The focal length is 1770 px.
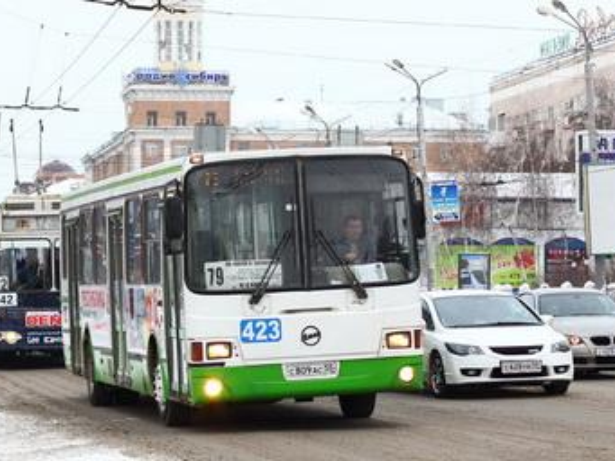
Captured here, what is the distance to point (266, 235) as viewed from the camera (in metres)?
16.7

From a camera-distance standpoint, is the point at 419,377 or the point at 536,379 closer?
the point at 419,377

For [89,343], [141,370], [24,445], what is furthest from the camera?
[89,343]

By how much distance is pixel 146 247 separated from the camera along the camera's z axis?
1822 centimetres

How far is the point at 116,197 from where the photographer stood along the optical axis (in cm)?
1981

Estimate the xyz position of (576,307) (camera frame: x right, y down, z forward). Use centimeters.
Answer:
(399, 114, 2632)

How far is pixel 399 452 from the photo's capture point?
14.2 metres

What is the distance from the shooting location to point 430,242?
66469 millimetres

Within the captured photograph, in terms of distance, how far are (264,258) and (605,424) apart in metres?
3.59

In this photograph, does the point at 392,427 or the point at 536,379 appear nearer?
the point at 392,427

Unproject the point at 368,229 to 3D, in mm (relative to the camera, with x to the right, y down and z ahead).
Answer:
(581, -9, 16801)

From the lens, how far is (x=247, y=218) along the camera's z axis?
1670cm

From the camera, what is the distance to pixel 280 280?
54.2 ft

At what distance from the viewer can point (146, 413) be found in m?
20.6

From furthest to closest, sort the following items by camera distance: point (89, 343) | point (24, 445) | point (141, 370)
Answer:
point (89, 343) > point (141, 370) > point (24, 445)

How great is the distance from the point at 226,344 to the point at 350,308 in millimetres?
1233

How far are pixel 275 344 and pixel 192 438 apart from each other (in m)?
1.16

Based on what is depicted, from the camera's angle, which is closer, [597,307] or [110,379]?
[110,379]

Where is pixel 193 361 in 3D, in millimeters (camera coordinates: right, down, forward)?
(-1049, 1207, 16353)

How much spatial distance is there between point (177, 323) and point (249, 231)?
1.13m

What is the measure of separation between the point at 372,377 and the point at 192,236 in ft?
7.09

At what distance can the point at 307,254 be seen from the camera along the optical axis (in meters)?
16.6

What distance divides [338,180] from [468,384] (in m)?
5.62
